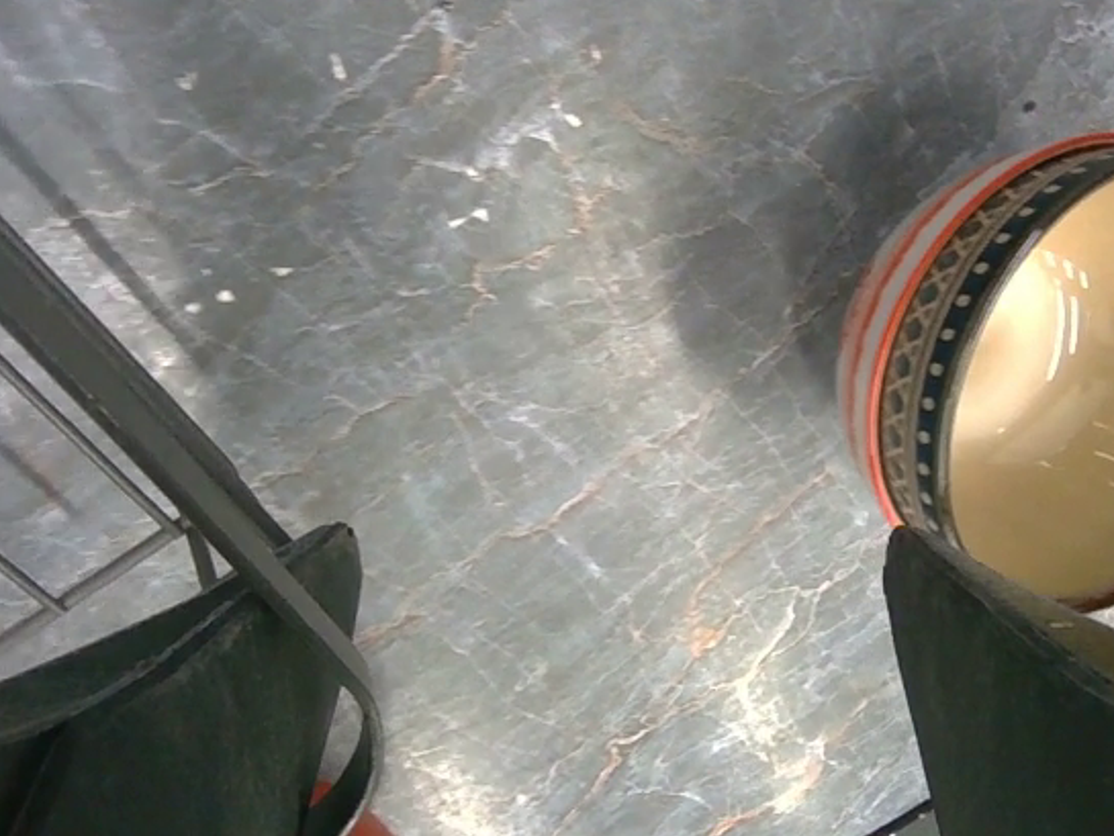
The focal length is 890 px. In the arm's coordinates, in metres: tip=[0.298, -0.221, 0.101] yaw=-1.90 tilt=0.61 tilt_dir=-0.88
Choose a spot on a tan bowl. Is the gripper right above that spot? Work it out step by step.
Tan bowl: at (1074, 323)
Spot straight below the gripper: (507, 386)
Gap right in the image ~ 0.153 m
Gap up in the image ~ 0.011 m
Image right, in the arm's axes = (cos(yaw), sin(yaw)) = (cos(-1.90), sin(-1.90)) = (-0.323, -0.946)
Image up, in the arm's axes = (-sin(yaw), cos(yaw)) = (0.946, -0.323)
Move = gap right * image right + gap up * image up = 0.153 * (-0.323, -0.946) + 0.011 * (0.946, -0.323) = (-0.039, -0.148) m
Goal = tip + move = (0.298, -0.221) + (-0.039, -0.148) = (0.259, -0.369) m
Length of the move = sqrt((-0.039)**2 + (-0.148)**2) = 0.153 m
Lined up (within 0.02 m)? 0.153 >= 0.02, so no
